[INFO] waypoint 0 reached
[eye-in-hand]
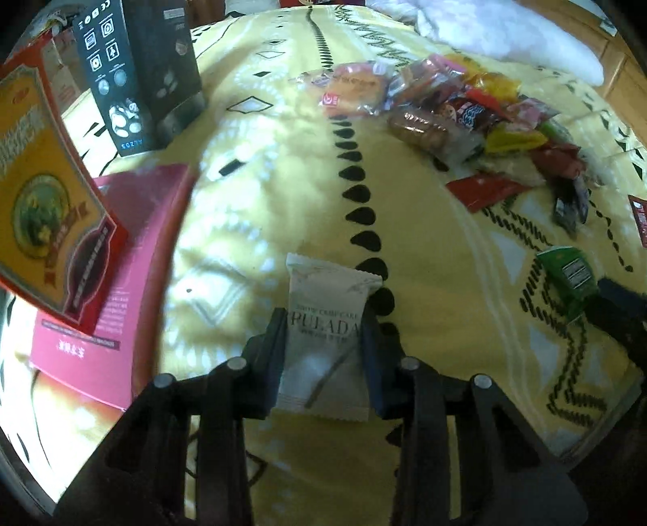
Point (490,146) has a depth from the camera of 15.6 cm.
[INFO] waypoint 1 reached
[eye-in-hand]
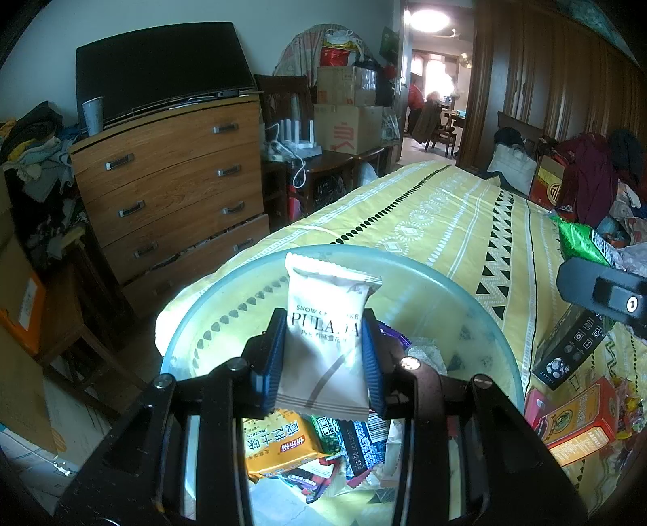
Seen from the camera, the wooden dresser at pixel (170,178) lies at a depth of 72.3 cm.
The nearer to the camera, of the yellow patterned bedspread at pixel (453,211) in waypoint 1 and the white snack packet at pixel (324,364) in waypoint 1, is the white snack packet.
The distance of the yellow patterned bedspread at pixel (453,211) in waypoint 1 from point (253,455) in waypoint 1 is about 77.4 cm.
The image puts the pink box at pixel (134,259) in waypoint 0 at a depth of 11.8 cm.
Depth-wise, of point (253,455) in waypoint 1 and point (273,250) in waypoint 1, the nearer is point (253,455) in waypoint 1.
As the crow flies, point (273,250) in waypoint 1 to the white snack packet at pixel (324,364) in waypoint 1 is 40.3 cm.
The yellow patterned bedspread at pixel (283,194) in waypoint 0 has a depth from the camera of 15.4 cm.
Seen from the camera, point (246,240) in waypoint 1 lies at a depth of 114.4 cm.
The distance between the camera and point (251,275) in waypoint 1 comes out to 27.3 cm.
